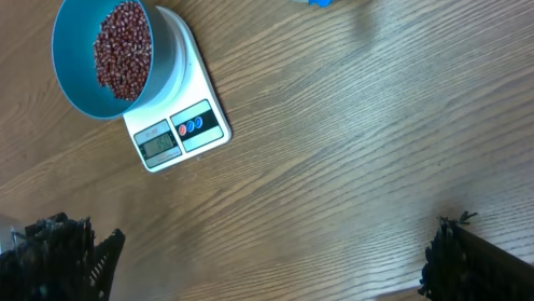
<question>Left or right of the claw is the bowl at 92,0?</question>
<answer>left</answer>
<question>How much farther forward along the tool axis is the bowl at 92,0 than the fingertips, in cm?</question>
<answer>38.8 cm</answer>
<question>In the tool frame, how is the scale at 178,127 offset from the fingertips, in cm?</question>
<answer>left: 12.2 cm, down: 14.9 cm, forward: 35.5 cm</answer>
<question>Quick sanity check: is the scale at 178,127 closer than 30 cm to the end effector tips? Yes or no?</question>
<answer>no</answer>
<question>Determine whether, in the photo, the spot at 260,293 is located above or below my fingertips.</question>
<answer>below</answer>
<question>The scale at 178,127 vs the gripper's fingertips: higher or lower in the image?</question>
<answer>higher</answer>
